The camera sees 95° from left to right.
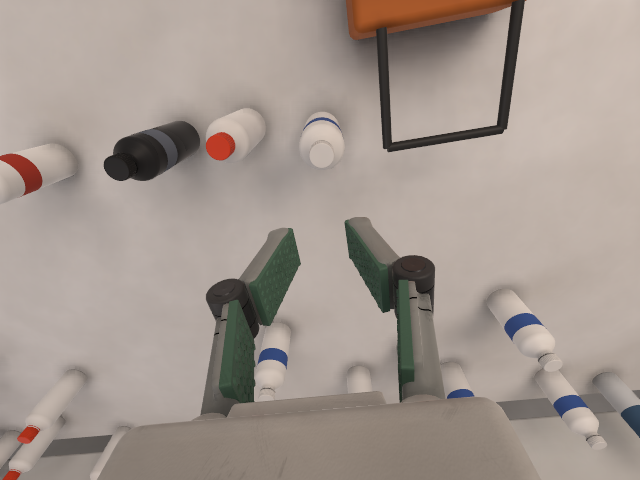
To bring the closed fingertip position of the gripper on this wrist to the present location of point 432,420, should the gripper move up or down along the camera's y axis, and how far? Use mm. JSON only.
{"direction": "down", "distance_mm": 26}

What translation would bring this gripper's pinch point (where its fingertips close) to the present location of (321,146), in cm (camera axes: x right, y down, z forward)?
(0.1, -10.7, 15.8)

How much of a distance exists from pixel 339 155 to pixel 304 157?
0.140 ft

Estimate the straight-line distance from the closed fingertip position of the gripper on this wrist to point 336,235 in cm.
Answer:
40.7

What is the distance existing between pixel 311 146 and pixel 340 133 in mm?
46

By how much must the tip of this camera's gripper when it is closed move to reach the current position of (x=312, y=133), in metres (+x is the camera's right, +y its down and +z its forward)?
(-0.010, -0.130, 0.183)

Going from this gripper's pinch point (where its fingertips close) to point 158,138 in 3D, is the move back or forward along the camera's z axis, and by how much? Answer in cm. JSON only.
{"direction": "forward", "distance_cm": 21.1}

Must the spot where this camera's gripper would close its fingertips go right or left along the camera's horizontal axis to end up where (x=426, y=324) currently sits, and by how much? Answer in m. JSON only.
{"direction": "right", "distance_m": 0.034}

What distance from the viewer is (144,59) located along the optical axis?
0.424 m

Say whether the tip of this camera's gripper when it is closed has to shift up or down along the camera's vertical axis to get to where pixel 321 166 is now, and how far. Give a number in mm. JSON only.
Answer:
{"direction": "up", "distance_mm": 88}

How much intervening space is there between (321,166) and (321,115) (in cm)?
12.3

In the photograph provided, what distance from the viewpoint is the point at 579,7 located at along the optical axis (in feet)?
1.279

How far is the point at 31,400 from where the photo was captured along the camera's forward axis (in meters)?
0.839

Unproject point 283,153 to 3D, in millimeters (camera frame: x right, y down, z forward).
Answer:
(-61, -144, 488)

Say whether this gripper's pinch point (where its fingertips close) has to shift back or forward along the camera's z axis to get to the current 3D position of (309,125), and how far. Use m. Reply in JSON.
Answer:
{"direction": "forward", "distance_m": 0.201}

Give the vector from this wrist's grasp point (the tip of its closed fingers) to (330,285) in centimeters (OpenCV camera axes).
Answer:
(2.1, 9.1, 46.5)

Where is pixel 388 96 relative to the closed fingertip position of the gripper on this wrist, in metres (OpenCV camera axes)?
(0.081, -0.178, 0.193)

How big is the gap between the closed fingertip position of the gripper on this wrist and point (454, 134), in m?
0.307

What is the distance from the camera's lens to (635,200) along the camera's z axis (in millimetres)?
523

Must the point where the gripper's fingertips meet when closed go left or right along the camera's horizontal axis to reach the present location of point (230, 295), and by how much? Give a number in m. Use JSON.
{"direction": "left", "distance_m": 0.036}
